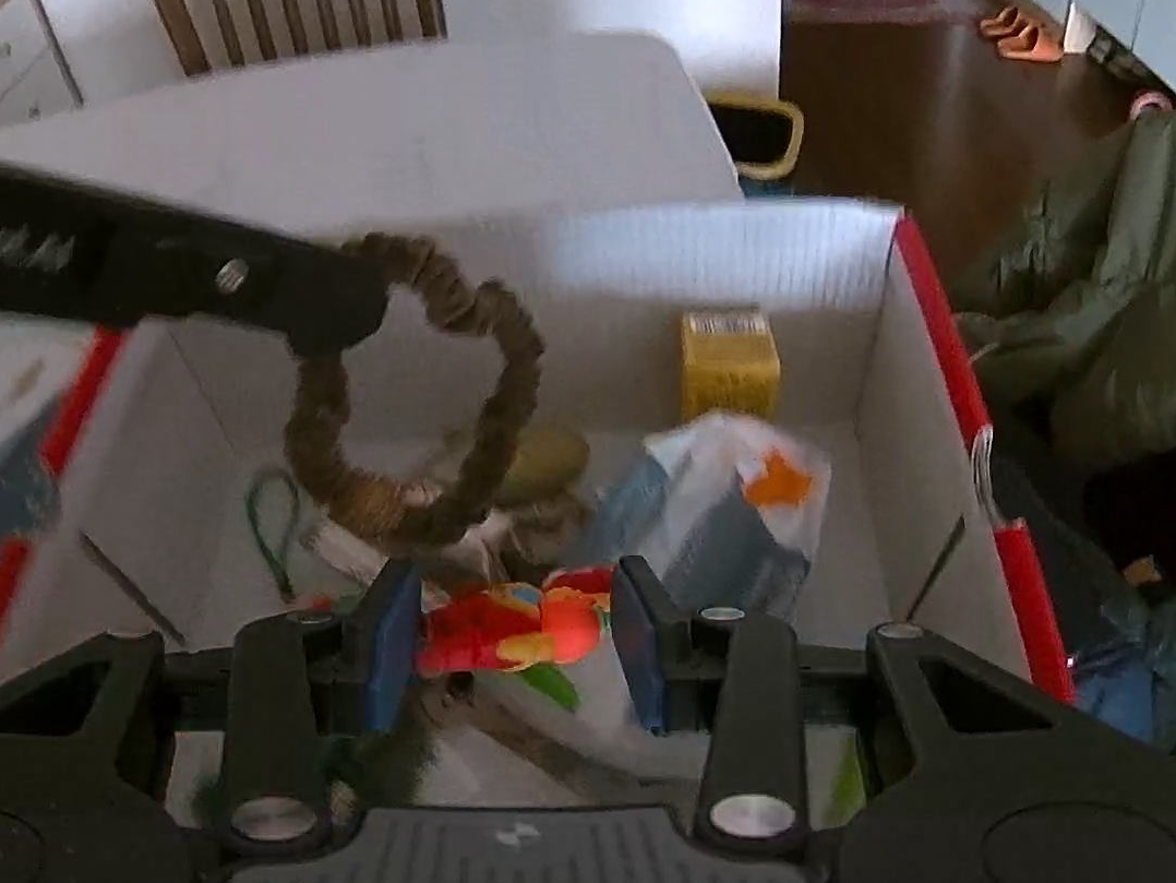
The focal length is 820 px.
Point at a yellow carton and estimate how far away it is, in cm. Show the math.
Position in the image: (731, 367)
Opposite edges: (682, 365), (779, 364)
Apparent size = sqrt((779 - 682)**2 + (365 - 364)**2) = 97 px
Real size ~ 3.2 cm
Distance from the camera = focal length * real size / apparent size = 820 * 3.2 / 97 = 27.1 cm
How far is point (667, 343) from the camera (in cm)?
29.8
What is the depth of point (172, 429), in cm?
30.1
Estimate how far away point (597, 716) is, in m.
0.189
